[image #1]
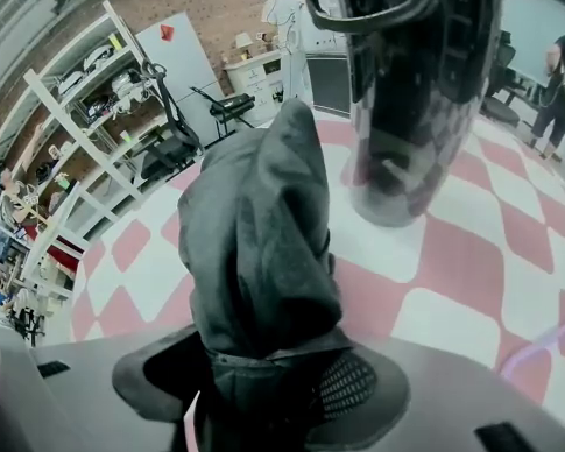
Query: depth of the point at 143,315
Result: Around 14.4 centimeters.
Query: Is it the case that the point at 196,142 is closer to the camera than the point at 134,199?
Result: yes
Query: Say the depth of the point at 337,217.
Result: Around 17.3 centimeters.
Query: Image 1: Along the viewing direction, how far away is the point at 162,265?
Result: About 17.4 centimeters.
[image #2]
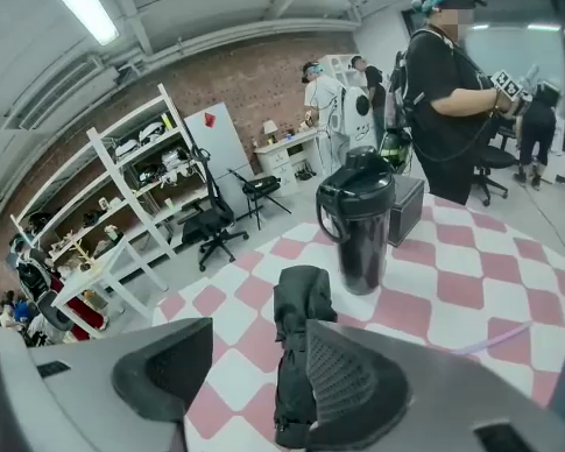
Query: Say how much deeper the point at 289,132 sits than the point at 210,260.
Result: 98.7 centimeters.
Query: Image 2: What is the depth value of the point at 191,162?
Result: That's 195.9 centimeters.
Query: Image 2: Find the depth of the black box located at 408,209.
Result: Its depth is about 30.4 centimeters.
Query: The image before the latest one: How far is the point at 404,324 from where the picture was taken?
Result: I'd say 10.9 centimeters.
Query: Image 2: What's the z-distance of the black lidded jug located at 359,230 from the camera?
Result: About 20.2 centimeters.
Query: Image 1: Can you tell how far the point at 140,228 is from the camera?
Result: The point at 140,228 sits about 21.8 centimeters away.
